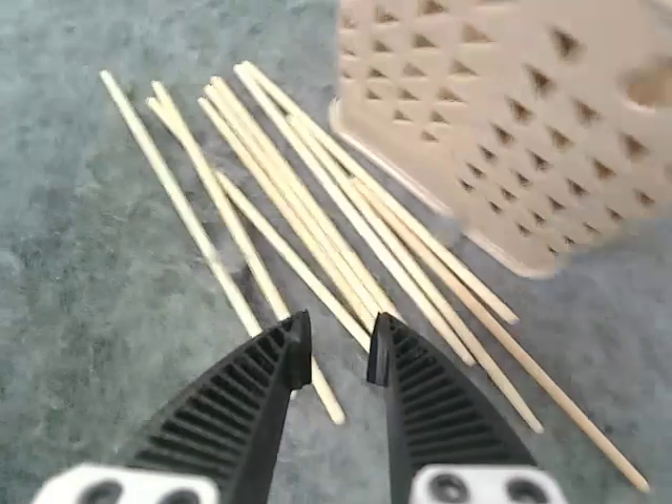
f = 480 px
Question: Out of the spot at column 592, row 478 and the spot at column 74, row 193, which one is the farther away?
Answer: The spot at column 74, row 193.

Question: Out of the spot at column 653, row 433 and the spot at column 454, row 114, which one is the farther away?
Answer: The spot at column 653, row 433.

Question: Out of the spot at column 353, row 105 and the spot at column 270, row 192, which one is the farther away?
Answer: The spot at column 270, row 192.

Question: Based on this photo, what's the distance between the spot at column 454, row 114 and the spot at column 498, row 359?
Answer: Roughly 12.1cm.

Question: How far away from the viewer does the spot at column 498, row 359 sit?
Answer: Roughly 22.8cm.

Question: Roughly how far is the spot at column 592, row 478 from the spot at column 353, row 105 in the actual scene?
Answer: Roughly 19.9cm.

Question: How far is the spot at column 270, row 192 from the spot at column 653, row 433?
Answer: Roughly 21.5cm.

